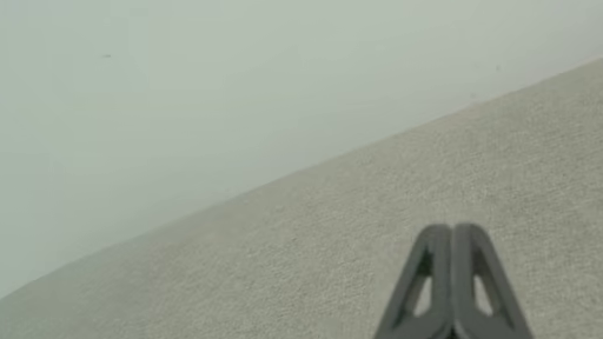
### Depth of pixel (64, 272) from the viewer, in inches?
Around 27.5 in.

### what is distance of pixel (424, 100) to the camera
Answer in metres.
Around 0.664 m.

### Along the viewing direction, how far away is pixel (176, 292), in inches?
Around 17.4 in.

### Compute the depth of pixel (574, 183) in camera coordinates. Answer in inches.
Around 11.2 in.

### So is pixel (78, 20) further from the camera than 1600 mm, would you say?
No.

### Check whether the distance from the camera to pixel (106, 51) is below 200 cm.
Yes.

